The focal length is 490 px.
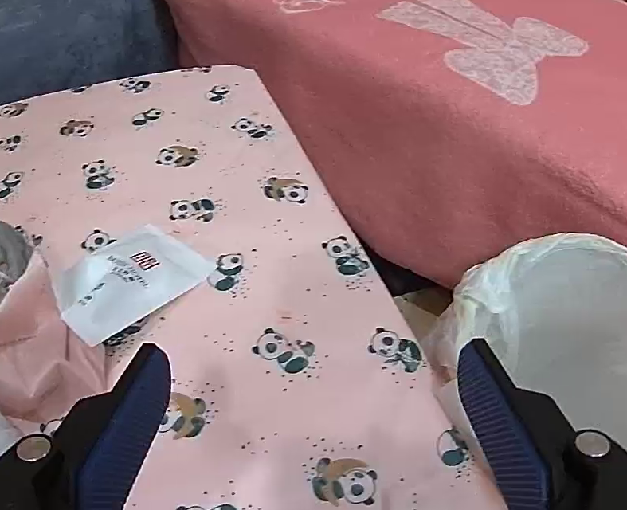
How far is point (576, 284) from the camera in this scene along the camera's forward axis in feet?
1.265

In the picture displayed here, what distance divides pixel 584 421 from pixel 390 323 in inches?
11.59

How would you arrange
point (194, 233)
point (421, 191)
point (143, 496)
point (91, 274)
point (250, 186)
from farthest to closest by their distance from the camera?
point (421, 191)
point (250, 186)
point (194, 233)
point (91, 274)
point (143, 496)

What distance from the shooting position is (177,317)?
30.4 centimetres

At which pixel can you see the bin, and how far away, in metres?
[608,335], 0.396 metres

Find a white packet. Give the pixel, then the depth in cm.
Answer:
(138, 284), 29.1 cm

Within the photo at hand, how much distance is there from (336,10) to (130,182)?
319mm

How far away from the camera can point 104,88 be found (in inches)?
18.39

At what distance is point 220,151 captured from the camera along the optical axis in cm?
41.1

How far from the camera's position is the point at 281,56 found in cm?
54.9

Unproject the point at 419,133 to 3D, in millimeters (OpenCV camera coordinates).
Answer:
(107, -122, 476)

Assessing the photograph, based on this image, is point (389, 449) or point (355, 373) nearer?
point (389, 449)

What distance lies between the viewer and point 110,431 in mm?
87

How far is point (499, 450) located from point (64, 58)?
2.460ft

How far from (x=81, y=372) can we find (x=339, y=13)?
1.528ft

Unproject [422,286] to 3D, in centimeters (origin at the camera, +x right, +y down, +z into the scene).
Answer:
(13.3, 3.9, 58.9)

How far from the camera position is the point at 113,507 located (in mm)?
82

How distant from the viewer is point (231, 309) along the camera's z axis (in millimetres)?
311

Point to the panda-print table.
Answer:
(273,495)

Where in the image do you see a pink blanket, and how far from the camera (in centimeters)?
[544,144], 40.3 centimeters

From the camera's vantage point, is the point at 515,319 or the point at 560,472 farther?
the point at 515,319
